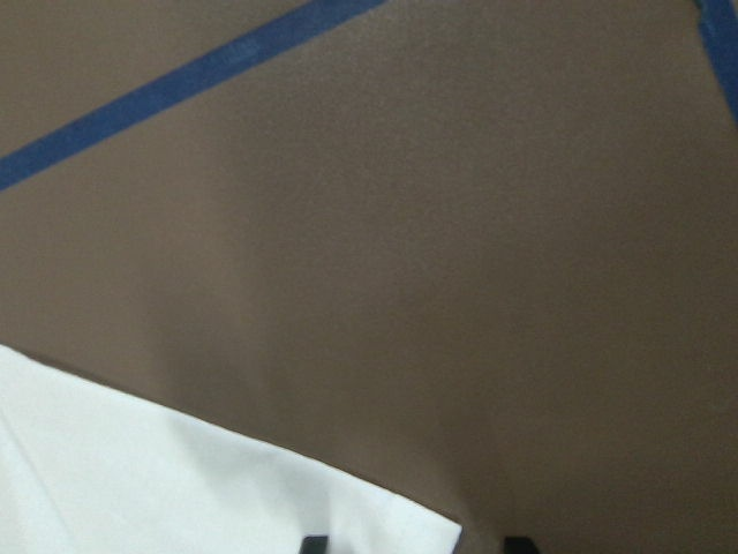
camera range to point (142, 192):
6.8 inches
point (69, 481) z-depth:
7.1 inches
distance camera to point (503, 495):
6.1 inches
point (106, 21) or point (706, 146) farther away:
point (106, 21)
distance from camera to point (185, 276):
6.7 inches
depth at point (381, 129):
6.2 inches
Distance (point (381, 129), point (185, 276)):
3.0 inches
